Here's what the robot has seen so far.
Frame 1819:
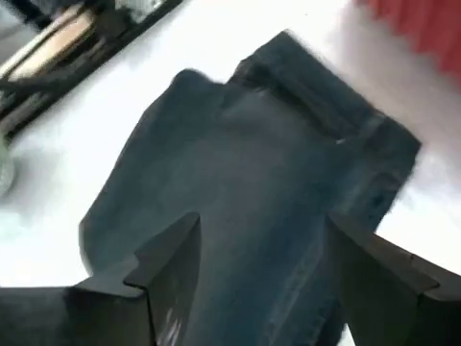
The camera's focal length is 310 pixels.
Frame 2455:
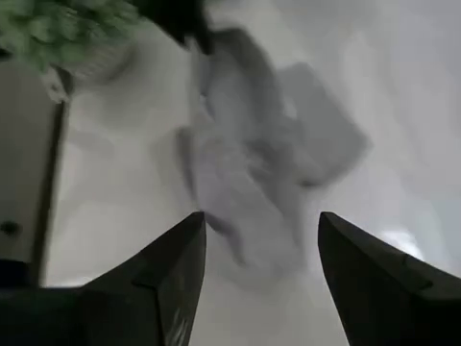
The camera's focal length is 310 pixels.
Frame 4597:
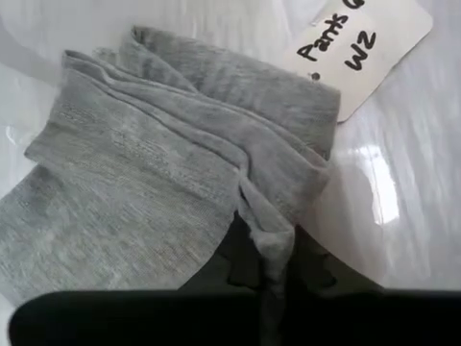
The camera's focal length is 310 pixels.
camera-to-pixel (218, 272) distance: 0.065 m
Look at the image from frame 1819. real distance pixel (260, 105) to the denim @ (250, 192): 0.109 m
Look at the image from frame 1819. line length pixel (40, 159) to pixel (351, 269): 0.545 m
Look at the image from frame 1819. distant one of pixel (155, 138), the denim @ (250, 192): Pixel (155, 138)
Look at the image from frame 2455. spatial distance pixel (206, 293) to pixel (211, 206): 0.074 m
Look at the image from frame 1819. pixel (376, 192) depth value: 0.312 m
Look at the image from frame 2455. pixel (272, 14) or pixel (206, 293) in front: Pixel (206, 293)
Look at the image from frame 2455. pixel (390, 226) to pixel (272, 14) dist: 0.268 m
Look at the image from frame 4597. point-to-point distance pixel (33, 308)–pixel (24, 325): 0.003 m
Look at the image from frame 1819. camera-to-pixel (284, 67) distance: 0.384 m
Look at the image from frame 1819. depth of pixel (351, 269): 0.085 m
